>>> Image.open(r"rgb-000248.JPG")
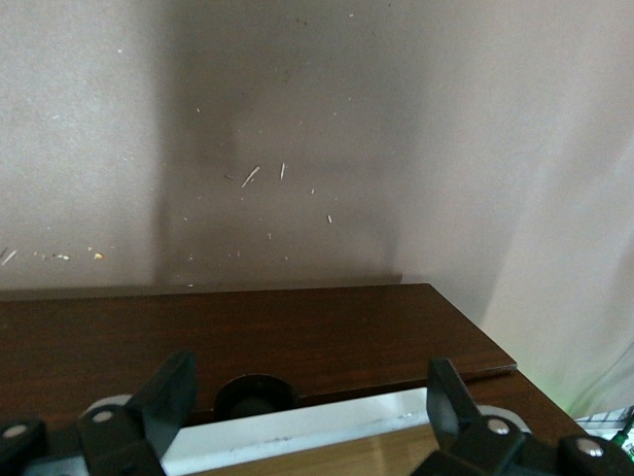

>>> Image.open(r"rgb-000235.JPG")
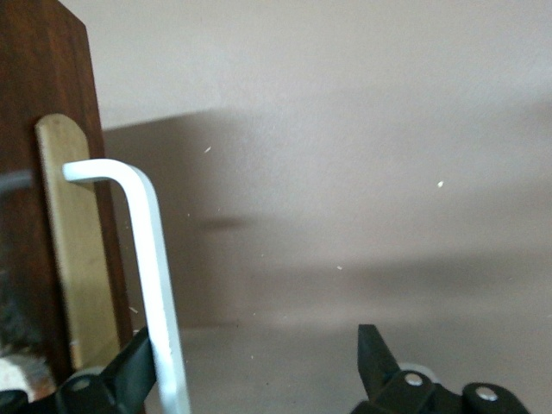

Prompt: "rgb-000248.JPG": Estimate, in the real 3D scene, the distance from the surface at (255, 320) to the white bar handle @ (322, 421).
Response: I get 100 mm.

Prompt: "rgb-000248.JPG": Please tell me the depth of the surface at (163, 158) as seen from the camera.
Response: That's 236 mm.

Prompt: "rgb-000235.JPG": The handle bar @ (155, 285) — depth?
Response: Roughly 130 mm from the viewpoint.

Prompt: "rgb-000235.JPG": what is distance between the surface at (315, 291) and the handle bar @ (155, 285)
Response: Roughly 168 mm.

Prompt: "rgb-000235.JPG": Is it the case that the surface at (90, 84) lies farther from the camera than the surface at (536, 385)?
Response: No

